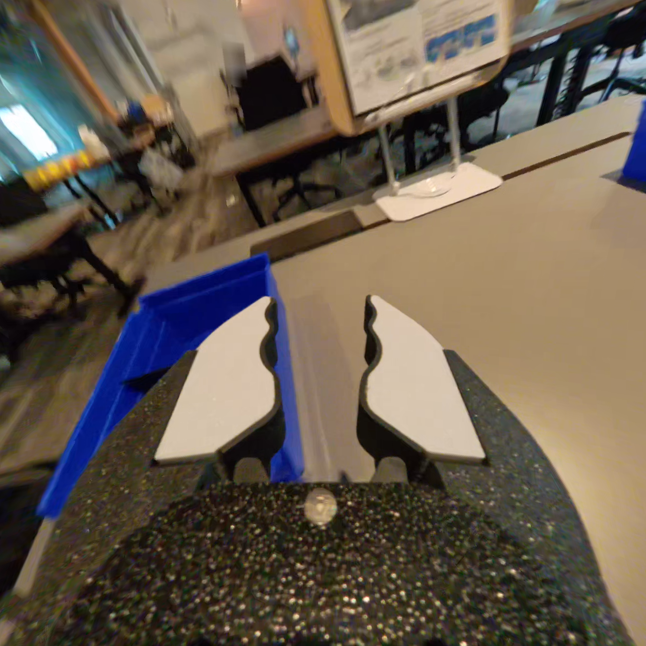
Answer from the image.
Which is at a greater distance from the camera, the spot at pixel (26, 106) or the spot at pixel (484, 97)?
The spot at pixel (26, 106).
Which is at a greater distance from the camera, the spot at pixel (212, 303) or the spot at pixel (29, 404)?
The spot at pixel (29, 404).
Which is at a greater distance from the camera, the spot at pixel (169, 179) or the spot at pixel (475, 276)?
The spot at pixel (169, 179).
